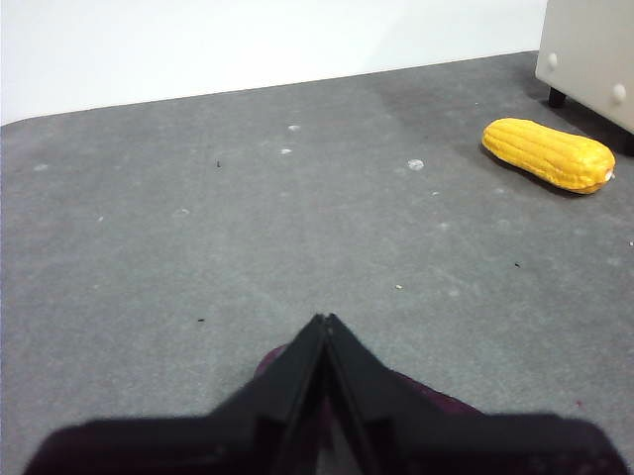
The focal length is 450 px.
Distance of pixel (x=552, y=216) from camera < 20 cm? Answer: no
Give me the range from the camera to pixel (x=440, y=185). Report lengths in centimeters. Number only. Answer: 41.5
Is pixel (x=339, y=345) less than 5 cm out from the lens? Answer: no
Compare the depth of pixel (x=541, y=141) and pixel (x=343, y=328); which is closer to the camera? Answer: pixel (x=343, y=328)
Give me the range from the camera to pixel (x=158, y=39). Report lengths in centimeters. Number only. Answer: 65.7
